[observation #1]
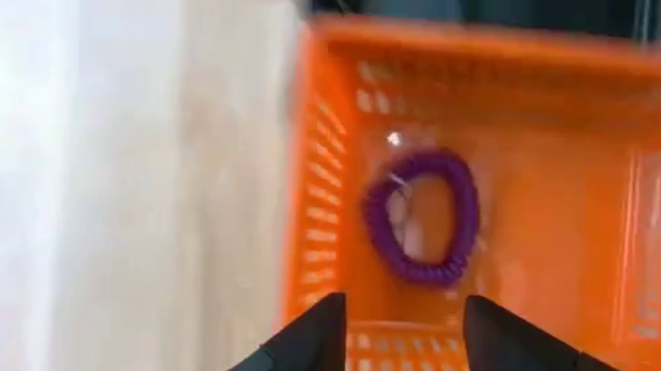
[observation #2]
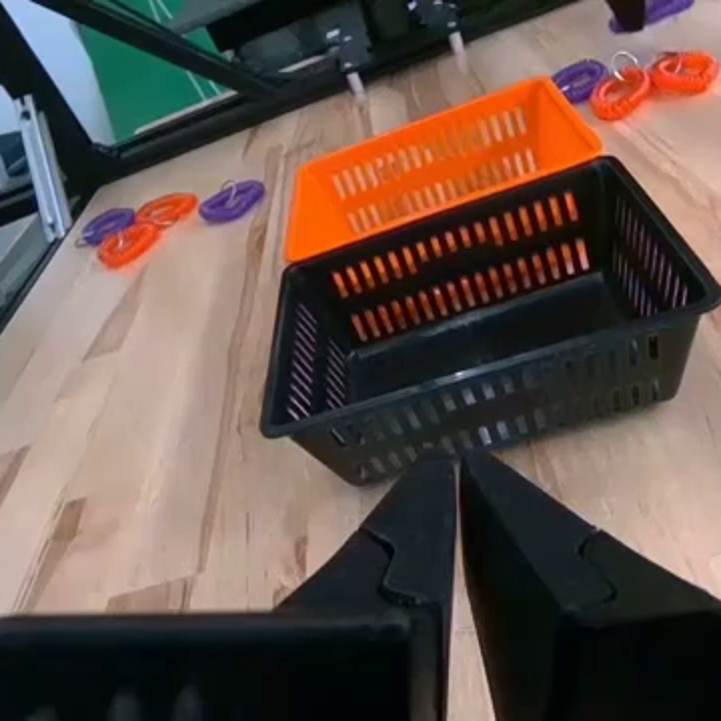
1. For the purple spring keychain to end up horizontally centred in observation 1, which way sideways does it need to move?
Left.
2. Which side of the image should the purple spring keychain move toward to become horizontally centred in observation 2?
Right.
